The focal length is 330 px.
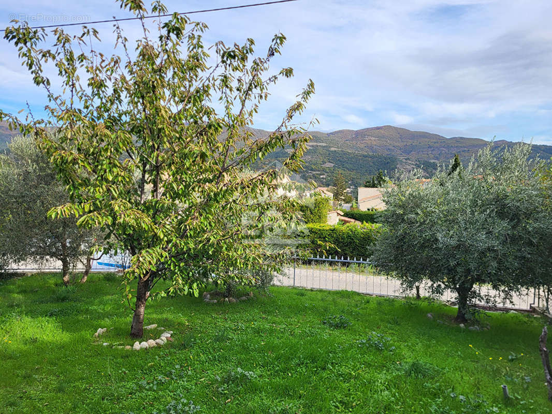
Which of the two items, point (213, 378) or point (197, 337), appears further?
point (197, 337)

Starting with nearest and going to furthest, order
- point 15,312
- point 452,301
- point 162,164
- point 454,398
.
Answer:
1. point 454,398
2. point 162,164
3. point 15,312
4. point 452,301

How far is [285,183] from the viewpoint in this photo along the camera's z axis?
5477mm

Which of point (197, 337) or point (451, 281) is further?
point (451, 281)

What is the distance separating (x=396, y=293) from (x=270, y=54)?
8987mm

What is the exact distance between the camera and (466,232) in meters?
6.95

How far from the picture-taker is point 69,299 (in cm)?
920

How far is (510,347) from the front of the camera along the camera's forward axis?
6785 mm

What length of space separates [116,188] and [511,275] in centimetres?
793

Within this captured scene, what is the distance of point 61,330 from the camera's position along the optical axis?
6738 millimetres

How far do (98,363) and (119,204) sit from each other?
2.75m

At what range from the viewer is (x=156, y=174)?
5793 millimetres

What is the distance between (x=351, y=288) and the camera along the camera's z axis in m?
12.1

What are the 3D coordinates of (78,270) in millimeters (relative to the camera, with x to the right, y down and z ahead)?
(-7853, 2542, 13289)

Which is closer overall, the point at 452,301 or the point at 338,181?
the point at 452,301

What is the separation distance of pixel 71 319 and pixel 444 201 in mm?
8944

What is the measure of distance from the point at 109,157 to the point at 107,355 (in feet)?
11.1

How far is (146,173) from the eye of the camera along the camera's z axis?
21.1ft

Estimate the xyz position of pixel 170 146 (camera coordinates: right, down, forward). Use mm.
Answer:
(-1680, -957, 5305)

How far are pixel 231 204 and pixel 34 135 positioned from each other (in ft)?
10.4

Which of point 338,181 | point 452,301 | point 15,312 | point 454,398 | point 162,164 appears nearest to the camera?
point 454,398

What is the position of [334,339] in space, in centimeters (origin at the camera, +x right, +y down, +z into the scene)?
(113, 254, 642)

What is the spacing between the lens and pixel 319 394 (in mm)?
4543
